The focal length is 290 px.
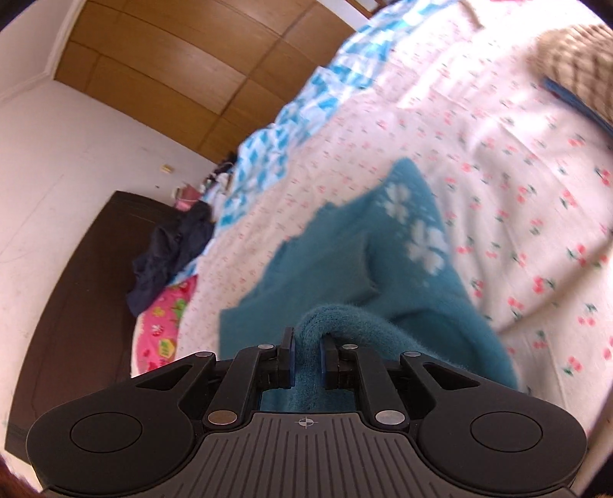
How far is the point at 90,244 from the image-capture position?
1.121 metres

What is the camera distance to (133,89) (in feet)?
5.615

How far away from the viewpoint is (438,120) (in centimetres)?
28.4

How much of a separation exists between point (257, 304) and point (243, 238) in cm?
32.3

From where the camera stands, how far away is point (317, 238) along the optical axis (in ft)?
1.329

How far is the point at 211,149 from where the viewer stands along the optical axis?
7.401ft

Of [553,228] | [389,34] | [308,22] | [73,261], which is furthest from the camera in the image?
[308,22]

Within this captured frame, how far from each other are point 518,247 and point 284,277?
321mm

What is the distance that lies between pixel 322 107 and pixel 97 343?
116.8 cm

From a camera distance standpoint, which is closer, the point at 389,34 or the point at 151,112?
the point at 389,34

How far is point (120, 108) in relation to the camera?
5.932ft

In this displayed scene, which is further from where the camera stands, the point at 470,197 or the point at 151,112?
the point at 151,112

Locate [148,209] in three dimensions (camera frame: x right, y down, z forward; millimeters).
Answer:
(-917, -323, 1446)

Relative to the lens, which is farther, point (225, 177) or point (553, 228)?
point (225, 177)

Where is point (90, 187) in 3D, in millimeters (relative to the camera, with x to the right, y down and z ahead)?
(-1328, -479, 1334)

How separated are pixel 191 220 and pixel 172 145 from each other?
1.483m

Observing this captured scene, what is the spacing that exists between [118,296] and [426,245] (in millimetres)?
1267

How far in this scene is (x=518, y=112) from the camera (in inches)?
7.58

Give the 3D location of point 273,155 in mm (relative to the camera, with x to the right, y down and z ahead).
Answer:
(-108, -344, 849)

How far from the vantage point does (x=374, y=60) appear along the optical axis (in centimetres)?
55.2

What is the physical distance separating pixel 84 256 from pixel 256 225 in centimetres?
102.2

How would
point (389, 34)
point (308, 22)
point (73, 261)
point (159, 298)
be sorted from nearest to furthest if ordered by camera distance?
point (389, 34) < point (159, 298) < point (73, 261) < point (308, 22)

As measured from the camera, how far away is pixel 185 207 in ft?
5.193
